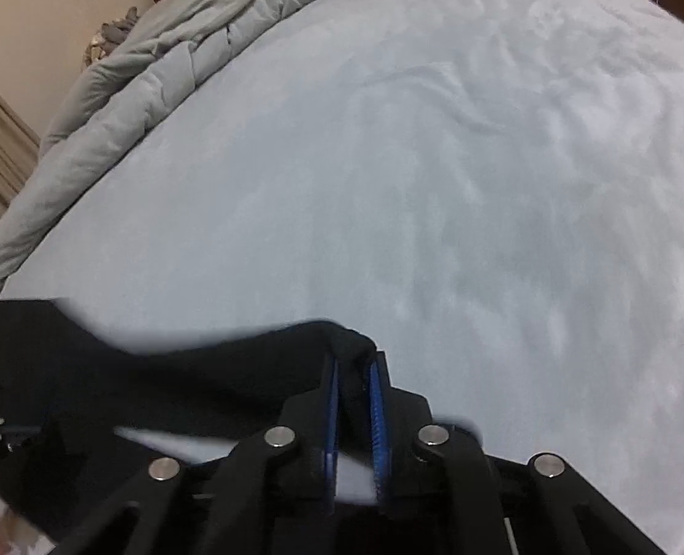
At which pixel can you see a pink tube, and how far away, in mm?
Not found
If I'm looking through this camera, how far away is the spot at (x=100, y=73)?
790 mm
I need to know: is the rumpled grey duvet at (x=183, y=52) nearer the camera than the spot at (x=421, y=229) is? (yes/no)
No
